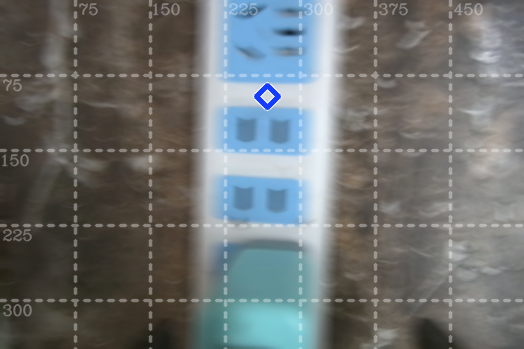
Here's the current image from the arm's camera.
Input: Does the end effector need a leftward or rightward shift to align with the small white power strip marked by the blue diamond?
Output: left
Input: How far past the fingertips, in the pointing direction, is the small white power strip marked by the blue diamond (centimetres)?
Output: 4
